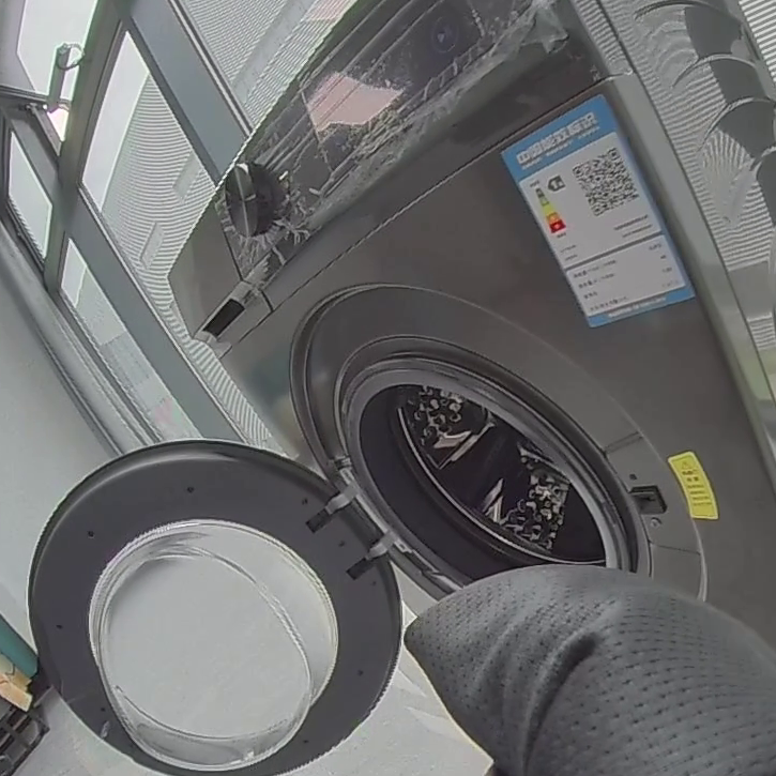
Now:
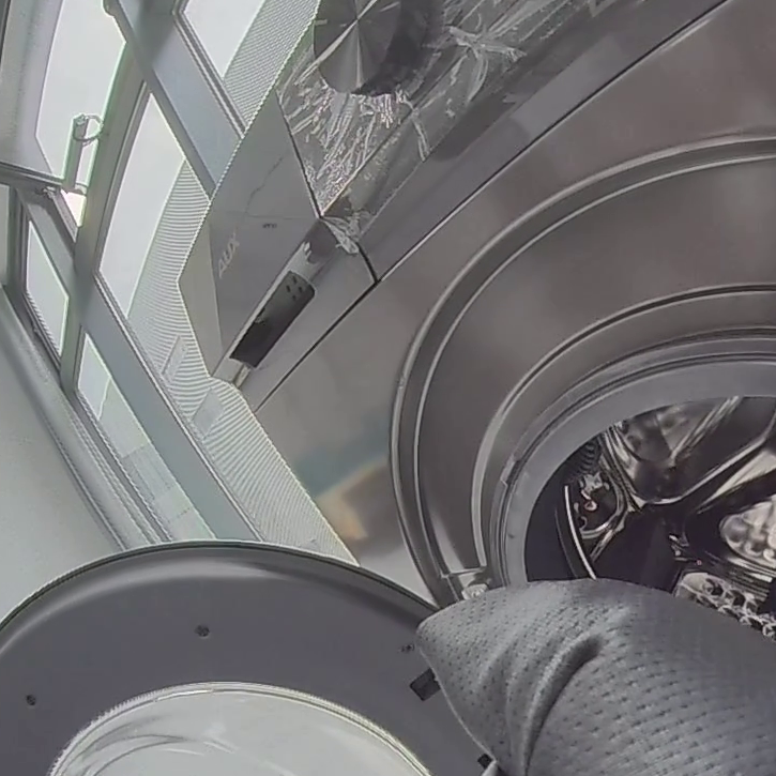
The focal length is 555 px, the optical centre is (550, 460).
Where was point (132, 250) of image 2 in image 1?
[106, 155]
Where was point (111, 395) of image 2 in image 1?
[91, 291]
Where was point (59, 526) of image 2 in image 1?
[44, 414]
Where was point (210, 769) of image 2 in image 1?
[192, 567]
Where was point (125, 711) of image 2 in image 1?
[145, 537]
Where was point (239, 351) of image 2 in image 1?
[208, 327]
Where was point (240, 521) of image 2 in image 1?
[215, 410]
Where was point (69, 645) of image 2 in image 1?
[114, 501]
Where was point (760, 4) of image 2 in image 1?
[391, 232]
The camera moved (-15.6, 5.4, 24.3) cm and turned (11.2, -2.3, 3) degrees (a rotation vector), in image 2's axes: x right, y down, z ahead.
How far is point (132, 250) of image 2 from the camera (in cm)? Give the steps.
Same point in image 1: (106, 155)
Lens distortion: too large to triangulate
Estimated depth ≈ 179.3 cm
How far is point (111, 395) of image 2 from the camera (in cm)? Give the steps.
Same point in image 1: (91, 291)
Lens distortion: too large to triangulate
Estimated depth ≈ 258.6 cm
